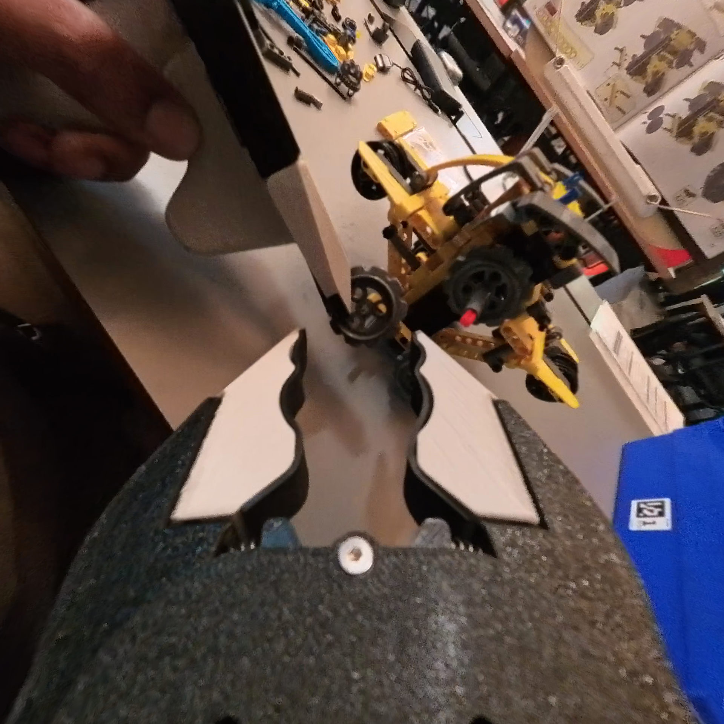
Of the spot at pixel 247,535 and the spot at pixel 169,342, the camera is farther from the spot at pixel 169,342.
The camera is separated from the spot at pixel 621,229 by 140.5 cm.
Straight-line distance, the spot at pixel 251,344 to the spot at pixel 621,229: 187.1 cm.
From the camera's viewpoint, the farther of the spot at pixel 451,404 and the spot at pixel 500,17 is the spot at pixel 500,17.
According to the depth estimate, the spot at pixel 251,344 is 16.1 cm from the camera.
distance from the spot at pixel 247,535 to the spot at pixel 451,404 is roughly 6.2 cm
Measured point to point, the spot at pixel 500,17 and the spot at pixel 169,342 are 242.3 cm apart.
